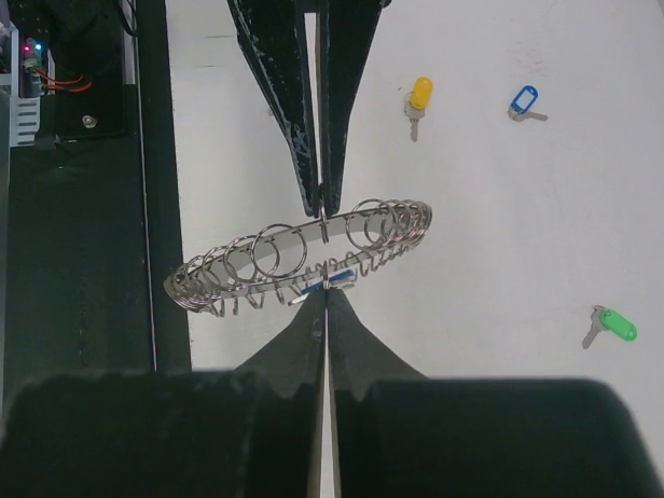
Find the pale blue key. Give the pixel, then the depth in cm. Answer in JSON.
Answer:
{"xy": [523, 101], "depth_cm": 53.6}

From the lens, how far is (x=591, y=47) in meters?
0.58

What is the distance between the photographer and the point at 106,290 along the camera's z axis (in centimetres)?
41.1

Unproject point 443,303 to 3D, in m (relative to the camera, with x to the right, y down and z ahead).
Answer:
(0.122, 0.060, 0.461)

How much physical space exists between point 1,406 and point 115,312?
12.4cm

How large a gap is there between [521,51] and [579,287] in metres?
0.32

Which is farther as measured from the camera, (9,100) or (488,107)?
(488,107)

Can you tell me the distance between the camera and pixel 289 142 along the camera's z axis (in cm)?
14.1

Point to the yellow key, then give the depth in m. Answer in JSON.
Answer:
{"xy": [419, 94], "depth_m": 0.511}

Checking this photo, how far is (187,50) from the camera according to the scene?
1.620ft

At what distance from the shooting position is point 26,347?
387mm

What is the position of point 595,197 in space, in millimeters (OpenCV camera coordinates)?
(329, -64, 522)

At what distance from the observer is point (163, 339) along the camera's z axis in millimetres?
412

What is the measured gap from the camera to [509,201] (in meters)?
0.50

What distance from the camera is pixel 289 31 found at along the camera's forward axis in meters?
0.12

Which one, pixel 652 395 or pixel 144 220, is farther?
pixel 652 395

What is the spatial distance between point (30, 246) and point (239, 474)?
478mm

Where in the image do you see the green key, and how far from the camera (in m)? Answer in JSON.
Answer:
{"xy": [612, 328], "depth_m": 0.476}

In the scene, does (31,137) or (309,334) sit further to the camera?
(31,137)

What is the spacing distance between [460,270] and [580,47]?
37.7 cm
